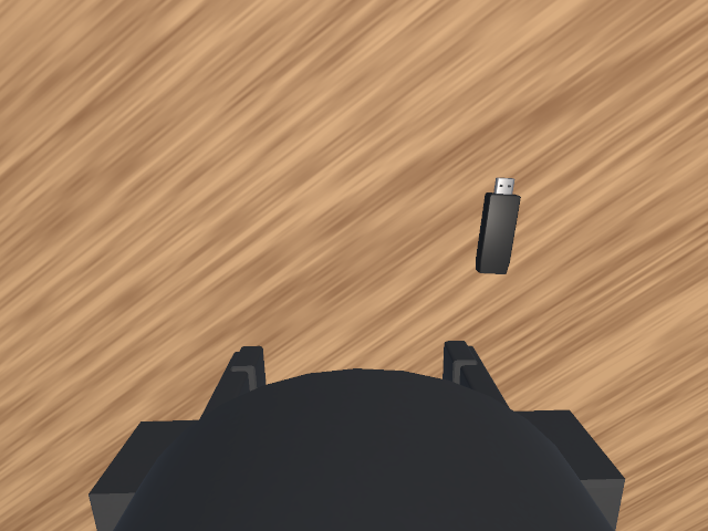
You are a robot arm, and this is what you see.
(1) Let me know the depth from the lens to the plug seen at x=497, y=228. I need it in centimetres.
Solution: 19 centimetres from the camera.
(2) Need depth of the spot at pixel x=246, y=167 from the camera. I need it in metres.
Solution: Close to 0.19 metres.
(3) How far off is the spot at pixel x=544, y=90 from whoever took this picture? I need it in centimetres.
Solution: 18 centimetres from the camera.
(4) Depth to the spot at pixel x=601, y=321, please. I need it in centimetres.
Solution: The depth is 22 centimetres.
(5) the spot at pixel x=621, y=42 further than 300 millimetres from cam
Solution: no
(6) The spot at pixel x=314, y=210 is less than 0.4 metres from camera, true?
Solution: yes
